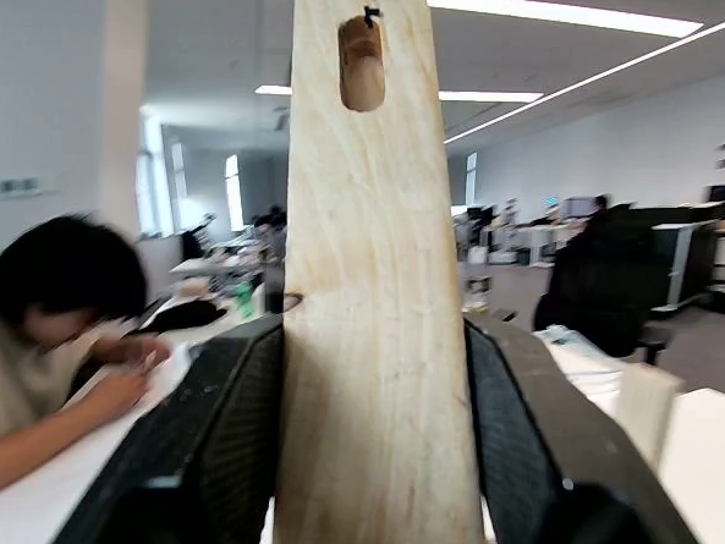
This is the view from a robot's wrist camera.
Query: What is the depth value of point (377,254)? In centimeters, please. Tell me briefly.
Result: Looking through the camera, point (377,254) is about 8.7 centimeters away.
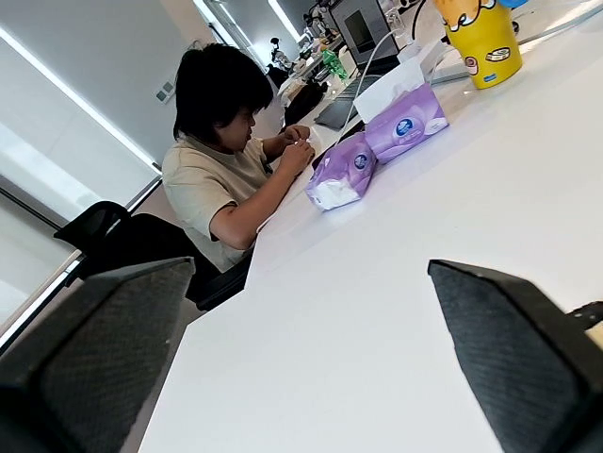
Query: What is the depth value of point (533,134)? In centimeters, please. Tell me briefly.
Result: Looking through the camera, point (533,134) is about 32.0 centimeters away.
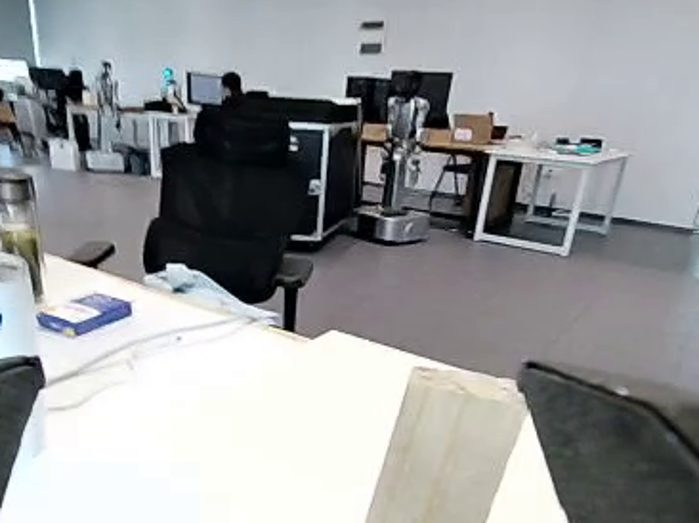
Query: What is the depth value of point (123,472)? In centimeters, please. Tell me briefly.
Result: Looking through the camera, point (123,472) is about 45.2 centimeters away.
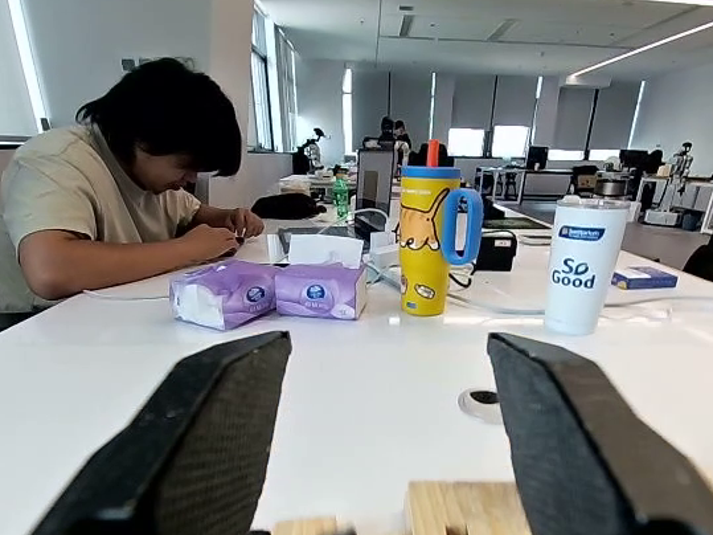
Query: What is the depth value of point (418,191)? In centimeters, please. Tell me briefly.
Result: Looking through the camera, point (418,191) is about 54.5 centimeters away.
